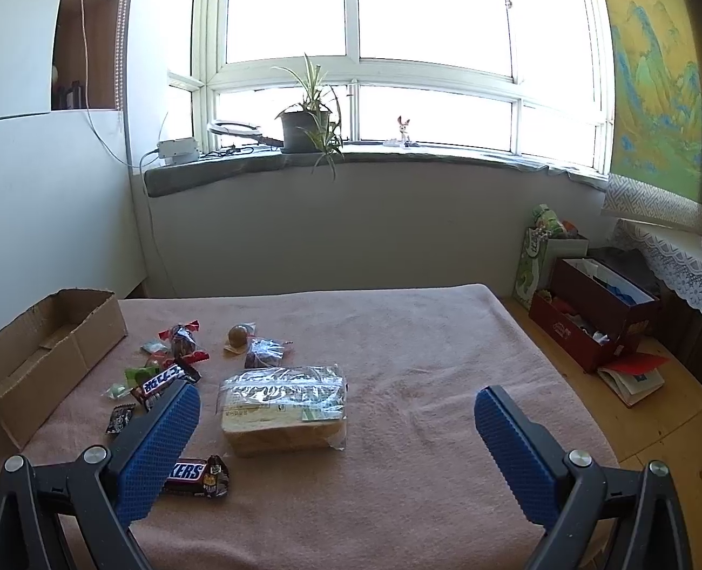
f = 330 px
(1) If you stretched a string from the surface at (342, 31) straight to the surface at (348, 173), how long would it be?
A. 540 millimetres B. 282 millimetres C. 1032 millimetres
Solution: C. 1032 millimetres
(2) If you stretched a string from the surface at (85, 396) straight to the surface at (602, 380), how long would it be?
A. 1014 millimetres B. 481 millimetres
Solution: A. 1014 millimetres
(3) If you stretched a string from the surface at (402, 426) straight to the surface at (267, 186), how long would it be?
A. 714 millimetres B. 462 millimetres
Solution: A. 714 millimetres
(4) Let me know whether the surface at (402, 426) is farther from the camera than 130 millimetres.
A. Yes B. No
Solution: A. Yes
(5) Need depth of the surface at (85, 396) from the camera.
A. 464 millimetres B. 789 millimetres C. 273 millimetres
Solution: C. 273 millimetres
